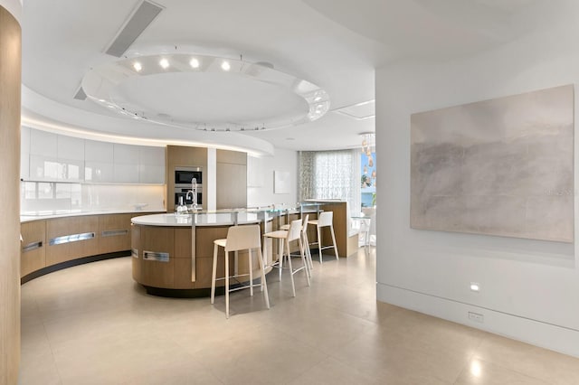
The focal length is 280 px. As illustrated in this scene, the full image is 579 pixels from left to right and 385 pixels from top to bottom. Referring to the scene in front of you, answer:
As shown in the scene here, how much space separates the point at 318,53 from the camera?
300 centimetres

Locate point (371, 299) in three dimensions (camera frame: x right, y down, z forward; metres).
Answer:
(1.01, 1.32, 3.51)

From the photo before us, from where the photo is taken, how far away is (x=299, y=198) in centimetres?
985

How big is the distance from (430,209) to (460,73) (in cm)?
139

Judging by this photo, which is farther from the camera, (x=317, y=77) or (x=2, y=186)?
(x=317, y=77)

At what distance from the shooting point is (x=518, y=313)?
8.28 feet

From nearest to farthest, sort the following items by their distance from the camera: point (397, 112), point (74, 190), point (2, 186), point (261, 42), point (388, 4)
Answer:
point (2, 186) < point (388, 4) < point (261, 42) < point (397, 112) < point (74, 190)

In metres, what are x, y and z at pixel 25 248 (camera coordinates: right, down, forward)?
(-3.77, 0.81, 4.07)

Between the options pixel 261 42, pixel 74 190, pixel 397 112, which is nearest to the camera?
pixel 261 42

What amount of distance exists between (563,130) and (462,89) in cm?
89

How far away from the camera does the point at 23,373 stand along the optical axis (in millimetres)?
2051

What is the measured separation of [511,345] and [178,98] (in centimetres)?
493

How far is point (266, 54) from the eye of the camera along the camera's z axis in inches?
120

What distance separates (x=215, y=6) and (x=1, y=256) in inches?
86.8

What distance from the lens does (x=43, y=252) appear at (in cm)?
452

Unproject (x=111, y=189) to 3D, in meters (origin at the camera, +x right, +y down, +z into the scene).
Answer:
(-3.96, -0.07, 6.34)

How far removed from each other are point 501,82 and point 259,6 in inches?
88.7

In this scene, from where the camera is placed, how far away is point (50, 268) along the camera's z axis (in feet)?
15.6

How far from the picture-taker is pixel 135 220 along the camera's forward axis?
3883 millimetres

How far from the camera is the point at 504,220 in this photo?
8.37ft

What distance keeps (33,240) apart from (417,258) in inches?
211

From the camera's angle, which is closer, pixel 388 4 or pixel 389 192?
pixel 388 4

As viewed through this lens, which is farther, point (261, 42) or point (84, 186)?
point (84, 186)
